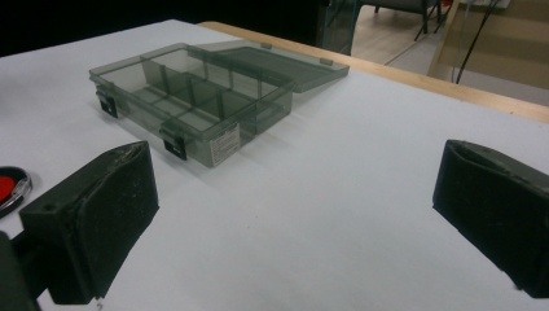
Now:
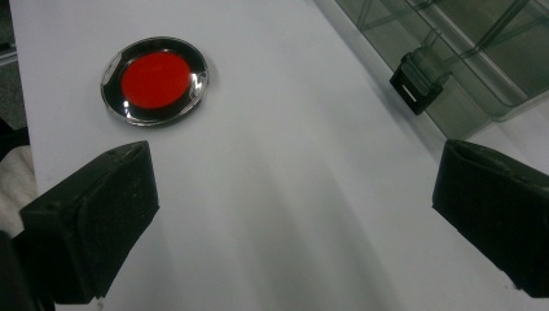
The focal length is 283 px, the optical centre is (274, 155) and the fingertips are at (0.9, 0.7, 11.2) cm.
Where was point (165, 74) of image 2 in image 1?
out of view
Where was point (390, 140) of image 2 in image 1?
[170, 179]
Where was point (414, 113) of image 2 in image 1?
[183, 160]
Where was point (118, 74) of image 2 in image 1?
out of view
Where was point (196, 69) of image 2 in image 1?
[19, 178]
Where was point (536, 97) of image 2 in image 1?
[229, 119]
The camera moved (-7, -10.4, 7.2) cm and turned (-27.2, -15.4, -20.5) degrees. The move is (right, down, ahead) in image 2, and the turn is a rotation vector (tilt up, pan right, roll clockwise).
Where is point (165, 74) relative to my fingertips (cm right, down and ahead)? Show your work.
Same point in image 1: out of view, so can't triangulate
Depth ≈ 16.5 cm
Right of the camera = (x - centre x) × depth / focal length = (165 - 274) × 16.5 / 283 = -6.4 cm
Down from the camera = (y - centre y) × depth / focal length = (74 - 155) × 16.5 / 283 = -4.7 cm
From the fingertips = (right, down, depth) - fingertips = (-6.4, -4.7, 16.5) - (0.9, 0.7, 11.2) = (-7.3, -5.4, 5.3) cm
Is that point where the fingertips would close? no
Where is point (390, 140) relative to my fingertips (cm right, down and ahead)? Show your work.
Same point in image 1: (170, 179)
Lens distortion: small
With the camera's turn undone = (170, 179) rotated by (27.2, 15.4, 20.5) degrees = (267, 16)
Shift in y = 16 - 140 = -124 px
Pixels from centre = 16 - 155 = -139 px
Depth = (focal length × move down - pixels from centre × move ahead) / shift = (283 × (-10.4) - (-139) × 7.2) / (-124) = (-2943.2 - (-1000.8)) / (-124) = -1942.4 / (-124) = 15.7 cm
Right of the camera = (x - centre x) × depth / focal length = (390 - 274) × 15.7 / 283 = 6.4 cm
Down from the camera = (y - centre y) × depth / focal length = (140 - 155) × 15.7 / 283 = -0.8 cm
From the fingertips = (right, down, depth) - fingertips = (6.4, -0.8, 15.7) - (0.9, 0.7, 11.2) = (5.5, -1.5, 4.5) cm
Is that point where the fingertips would close? no
